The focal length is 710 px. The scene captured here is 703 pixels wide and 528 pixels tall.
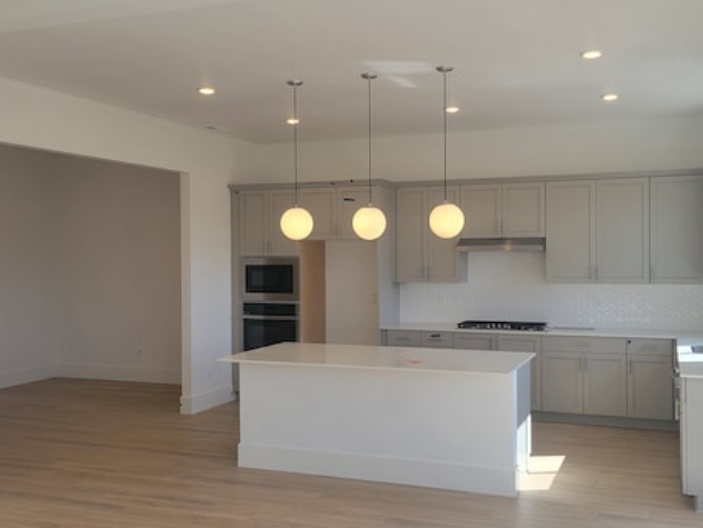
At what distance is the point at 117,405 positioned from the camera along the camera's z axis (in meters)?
7.85

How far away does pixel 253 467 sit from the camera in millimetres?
5389

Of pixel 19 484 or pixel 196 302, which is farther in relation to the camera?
pixel 196 302

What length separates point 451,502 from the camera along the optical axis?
177 inches

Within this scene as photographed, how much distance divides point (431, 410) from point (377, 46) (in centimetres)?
244

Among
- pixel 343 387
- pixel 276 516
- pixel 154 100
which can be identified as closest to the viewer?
pixel 276 516

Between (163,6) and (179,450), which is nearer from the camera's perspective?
(163,6)

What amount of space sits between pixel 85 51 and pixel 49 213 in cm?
565

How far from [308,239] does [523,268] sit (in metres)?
2.32

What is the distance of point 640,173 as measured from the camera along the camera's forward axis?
642cm

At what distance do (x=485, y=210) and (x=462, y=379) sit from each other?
2712 millimetres

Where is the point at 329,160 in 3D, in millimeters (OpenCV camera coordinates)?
(-238, -1170, 8088)

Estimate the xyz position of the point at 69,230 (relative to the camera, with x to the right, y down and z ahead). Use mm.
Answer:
(-3727, -449, 9713)

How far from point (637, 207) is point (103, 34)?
475cm

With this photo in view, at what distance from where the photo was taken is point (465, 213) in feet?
23.3

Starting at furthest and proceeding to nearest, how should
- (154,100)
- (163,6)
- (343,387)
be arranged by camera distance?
(154,100) > (343,387) > (163,6)

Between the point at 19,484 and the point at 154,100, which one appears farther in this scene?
the point at 154,100

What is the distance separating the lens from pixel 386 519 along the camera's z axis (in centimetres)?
425

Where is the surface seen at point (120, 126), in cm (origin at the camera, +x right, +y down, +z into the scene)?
(-205, -122, 648)

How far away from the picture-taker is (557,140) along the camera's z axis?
7.10 metres

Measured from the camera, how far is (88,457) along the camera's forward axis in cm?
577

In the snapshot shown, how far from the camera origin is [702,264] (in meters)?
6.29

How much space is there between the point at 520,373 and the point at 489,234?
2.40 metres
